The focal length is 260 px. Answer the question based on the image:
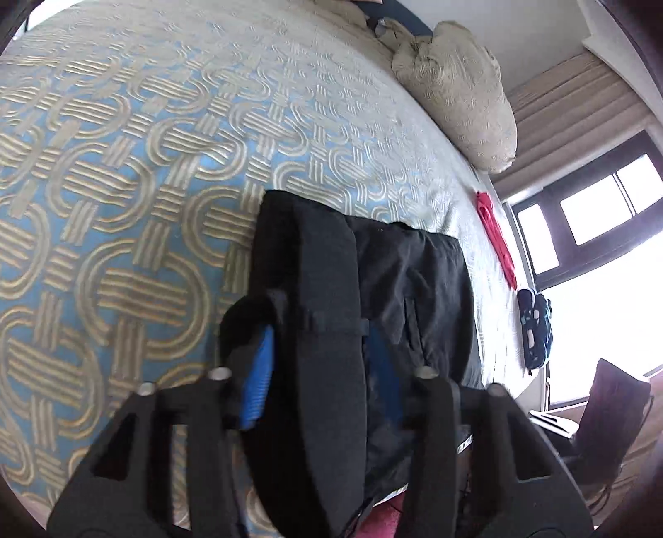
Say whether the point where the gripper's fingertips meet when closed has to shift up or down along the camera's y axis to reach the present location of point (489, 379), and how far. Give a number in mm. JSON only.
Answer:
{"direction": "down", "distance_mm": 151}

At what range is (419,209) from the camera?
0.327 meters

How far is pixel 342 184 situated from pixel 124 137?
19.8cm

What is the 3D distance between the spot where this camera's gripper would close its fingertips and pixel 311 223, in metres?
0.059

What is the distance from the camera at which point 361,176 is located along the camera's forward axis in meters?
0.269

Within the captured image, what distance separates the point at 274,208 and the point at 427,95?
31.12 inches

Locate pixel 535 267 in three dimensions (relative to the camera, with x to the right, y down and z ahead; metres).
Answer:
(1.432, 0.022, 1.259)

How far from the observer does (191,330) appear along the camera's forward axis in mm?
118

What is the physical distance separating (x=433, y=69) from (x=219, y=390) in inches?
34.95

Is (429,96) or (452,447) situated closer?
(452,447)

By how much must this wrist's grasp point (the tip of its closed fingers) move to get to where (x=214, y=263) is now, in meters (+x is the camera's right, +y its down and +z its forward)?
(-0.062, -0.035, 0.008)

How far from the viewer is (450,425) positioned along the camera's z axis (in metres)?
0.051

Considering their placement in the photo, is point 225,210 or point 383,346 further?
point 225,210

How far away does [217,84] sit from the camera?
18.5 cm

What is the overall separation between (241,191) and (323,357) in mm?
123

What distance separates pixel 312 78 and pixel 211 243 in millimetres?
311

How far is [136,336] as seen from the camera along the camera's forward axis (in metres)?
0.098

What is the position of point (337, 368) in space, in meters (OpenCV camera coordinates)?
(0.007, 0.048, 0.109)

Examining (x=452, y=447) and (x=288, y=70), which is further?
(x=288, y=70)

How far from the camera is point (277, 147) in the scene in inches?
8.03

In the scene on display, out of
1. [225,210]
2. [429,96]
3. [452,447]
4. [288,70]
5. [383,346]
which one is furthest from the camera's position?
[429,96]

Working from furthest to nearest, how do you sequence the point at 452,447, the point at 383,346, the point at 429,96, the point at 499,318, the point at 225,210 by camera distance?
1. the point at 429,96
2. the point at 499,318
3. the point at 225,210
4. the point at 383,346
5. the point at 452,447

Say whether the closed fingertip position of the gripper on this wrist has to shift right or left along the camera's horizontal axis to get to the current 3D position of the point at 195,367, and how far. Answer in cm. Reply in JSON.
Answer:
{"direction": "left", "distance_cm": 6.5}

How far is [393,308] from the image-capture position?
0.636 feet

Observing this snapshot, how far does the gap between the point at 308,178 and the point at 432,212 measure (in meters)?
0.226

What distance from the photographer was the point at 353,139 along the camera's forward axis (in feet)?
0.952

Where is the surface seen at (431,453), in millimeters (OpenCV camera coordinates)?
(26, 45, 44)
